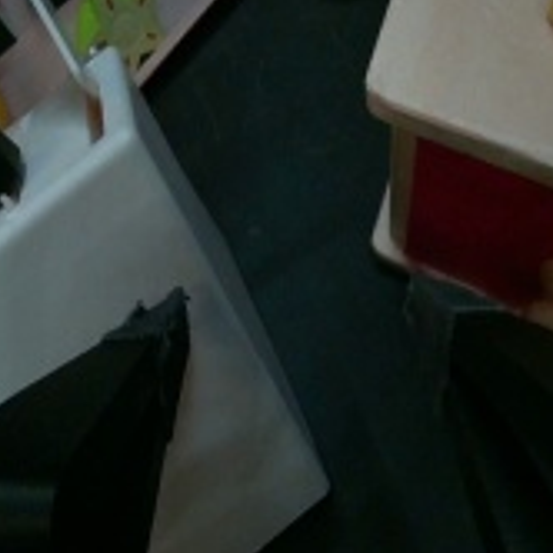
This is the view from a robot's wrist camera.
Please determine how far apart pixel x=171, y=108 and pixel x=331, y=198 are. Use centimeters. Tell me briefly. The Euclidean distance from pixel x=171, y=108 to pixel x=331, y=198 measures 10.8 centimetres.
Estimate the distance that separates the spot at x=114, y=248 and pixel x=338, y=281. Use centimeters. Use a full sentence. The Euclidean distance from the spot at x=114, y=248 to pixel x=338, y=281 measures 13.9 centimetres.
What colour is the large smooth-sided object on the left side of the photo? The large object on the left is white.
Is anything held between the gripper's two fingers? No, the gripper's fingers are apart with nothing held between them.
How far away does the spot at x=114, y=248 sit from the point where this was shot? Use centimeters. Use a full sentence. Seen from the camera, the spot at x=114, y=248 lies at a depth of 14.1 centimetres.
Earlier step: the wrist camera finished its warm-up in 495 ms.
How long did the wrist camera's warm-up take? The wrist camera's warm-up took 495 ms.
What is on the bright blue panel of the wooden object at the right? The panel is red, not blue.
